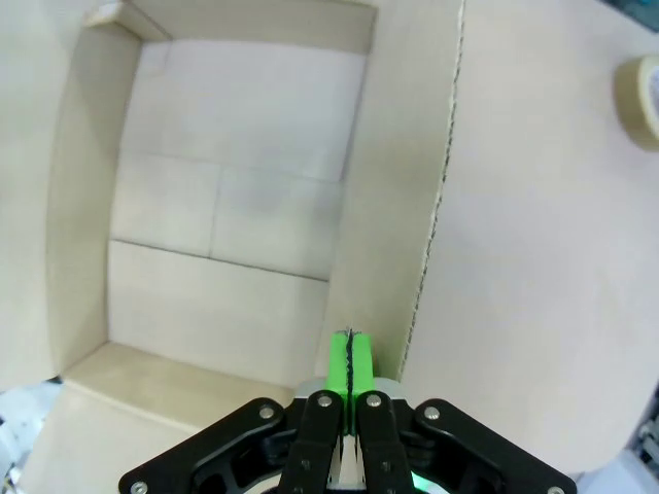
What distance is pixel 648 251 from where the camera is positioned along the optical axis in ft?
1.065

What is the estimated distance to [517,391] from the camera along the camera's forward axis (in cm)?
36.3

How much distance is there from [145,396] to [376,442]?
0.305m

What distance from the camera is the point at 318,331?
14.32 inches

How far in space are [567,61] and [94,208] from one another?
51.3 cm

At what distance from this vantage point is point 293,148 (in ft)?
1.100

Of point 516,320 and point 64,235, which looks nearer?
point 64,235

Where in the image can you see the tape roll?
(644, 98)

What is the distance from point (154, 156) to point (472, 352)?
383 mm

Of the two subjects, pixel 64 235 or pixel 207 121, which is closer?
pixel 64 235

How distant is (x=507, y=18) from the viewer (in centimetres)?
29.5

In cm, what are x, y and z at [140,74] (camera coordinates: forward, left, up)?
(33.0, 20.3, 19.3)

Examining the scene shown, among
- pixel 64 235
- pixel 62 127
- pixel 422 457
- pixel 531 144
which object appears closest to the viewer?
pixel 422 457

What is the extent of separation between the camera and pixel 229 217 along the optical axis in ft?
1.149

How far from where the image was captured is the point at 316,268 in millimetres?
353

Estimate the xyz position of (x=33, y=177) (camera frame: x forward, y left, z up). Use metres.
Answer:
(0.239, 0.251, 0.066)

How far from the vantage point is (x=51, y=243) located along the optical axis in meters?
0.267

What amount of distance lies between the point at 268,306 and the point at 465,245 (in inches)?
7.90
